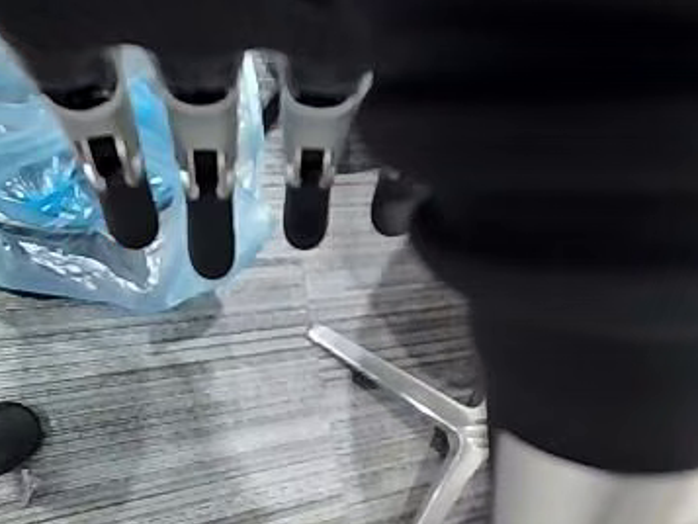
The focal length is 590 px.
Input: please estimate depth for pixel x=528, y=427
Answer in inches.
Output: 2.4 inches.
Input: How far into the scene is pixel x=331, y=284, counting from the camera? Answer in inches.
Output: 27.8 inches.
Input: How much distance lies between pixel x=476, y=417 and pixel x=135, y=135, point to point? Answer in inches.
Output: 24.4 inches.
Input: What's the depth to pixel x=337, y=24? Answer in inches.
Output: 2.2 inches.
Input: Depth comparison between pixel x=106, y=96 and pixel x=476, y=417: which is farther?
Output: Pixel x=476, y=417.
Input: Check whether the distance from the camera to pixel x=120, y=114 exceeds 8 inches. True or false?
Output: False.
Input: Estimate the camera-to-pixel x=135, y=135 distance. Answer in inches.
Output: 5.4 inches.
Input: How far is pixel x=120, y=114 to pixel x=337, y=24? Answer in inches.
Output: 3.3 inches.
